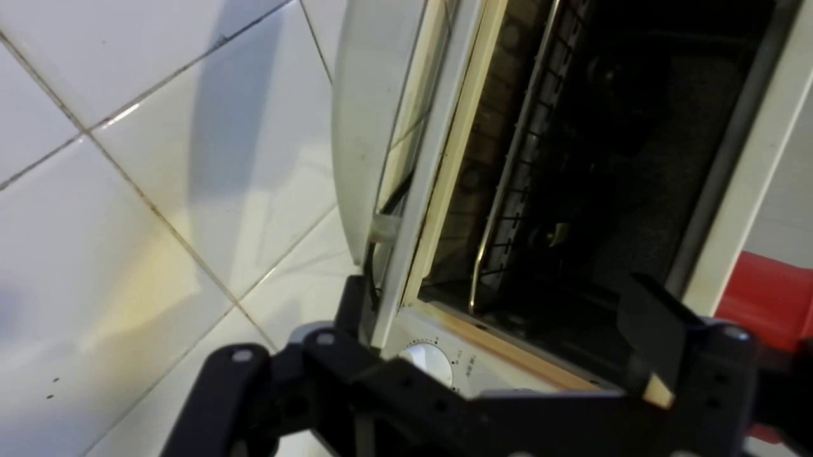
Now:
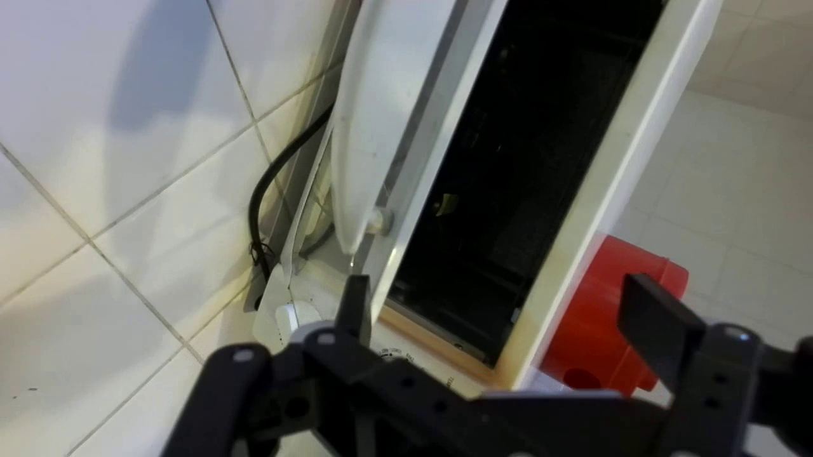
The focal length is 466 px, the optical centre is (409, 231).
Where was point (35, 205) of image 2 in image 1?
[193, 276]
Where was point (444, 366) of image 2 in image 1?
hidden
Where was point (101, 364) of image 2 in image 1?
hidden
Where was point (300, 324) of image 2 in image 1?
[423, 367]
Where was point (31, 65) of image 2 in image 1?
[190, 150]
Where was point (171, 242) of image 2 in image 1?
[299, 296]
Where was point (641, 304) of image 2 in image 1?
on the gripper
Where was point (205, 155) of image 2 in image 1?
[325, 211]
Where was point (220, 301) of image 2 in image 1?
hidden
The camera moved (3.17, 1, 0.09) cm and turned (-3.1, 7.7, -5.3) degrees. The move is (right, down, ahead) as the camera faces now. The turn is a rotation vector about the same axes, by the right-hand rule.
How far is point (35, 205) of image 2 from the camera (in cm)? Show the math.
Same point in image 1: (193, 276)
Lens distortion: small
Corrected for the turn = (193, 276) rotated by (3.1, -7.7, 5.3) degrees = (110, 228)
Shift in x = 110 - 35 = 75 px
Pixels from centre = 110 - 409 = -299 px
Depth = (focal length * move right - pixels from centre * move ahead) / shift = (466 * 3.17 - (-299) * 0.09) / 75 = (1477.22 - (-26.91)) / 75 = 1504.13 / 75 = 20.1 cm
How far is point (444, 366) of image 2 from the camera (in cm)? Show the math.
Same point in image 1: hidden, so can't triangulate
Depth by eye ≈ 27.7 cm
